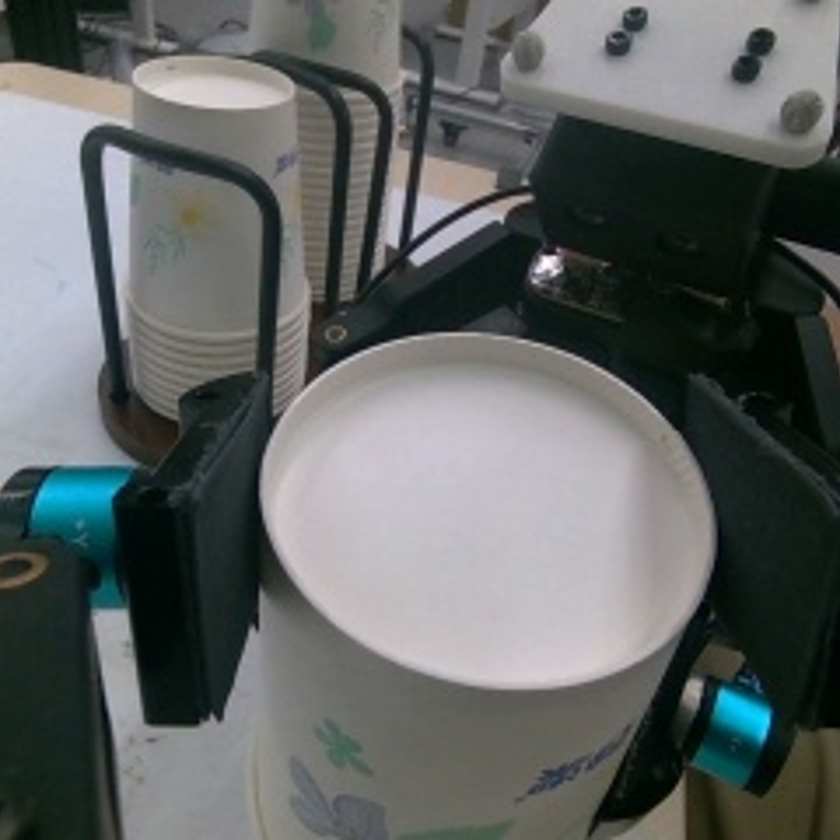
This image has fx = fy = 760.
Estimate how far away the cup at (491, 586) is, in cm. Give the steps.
Physical size ≈ 4.8 cm
Edge pixels: (267, 586), (705, 586)
Apparent size = 705 − 267 = 438 px
Distance from the camera = focal length × physical size ÷ apparent size = 760 × 4.8 ÷ 438 = 8.3 cm
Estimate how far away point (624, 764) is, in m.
0.124
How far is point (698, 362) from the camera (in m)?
0.156
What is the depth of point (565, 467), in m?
0.095
